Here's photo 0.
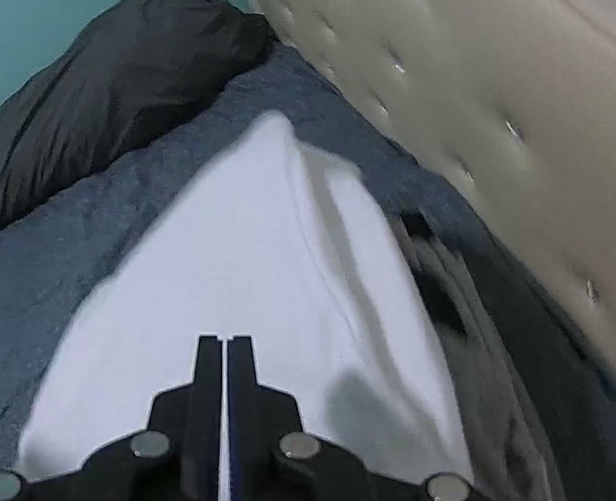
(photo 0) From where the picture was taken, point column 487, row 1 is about 28.5 centimeters away.
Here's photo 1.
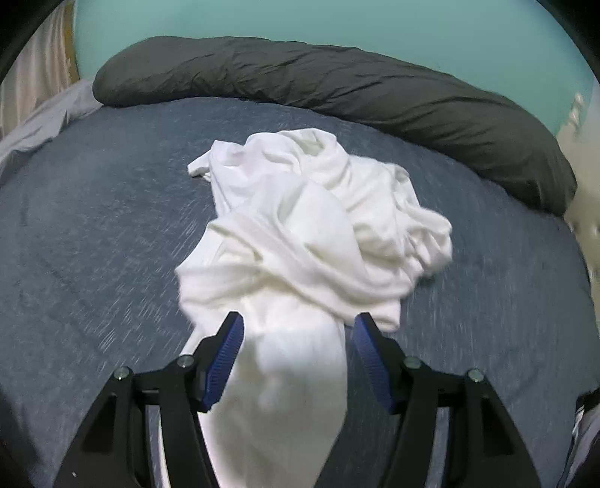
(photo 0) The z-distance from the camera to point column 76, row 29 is 102.9 centimeters.
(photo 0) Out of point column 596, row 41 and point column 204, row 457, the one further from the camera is point column 596, row 41.
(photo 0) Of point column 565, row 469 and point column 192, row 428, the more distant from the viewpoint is point column 565, row 469.
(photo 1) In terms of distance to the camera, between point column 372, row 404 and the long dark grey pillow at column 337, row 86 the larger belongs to the long dark grey pillow at column 337, row 86.
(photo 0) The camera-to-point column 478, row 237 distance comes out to 47.6 centimeters.
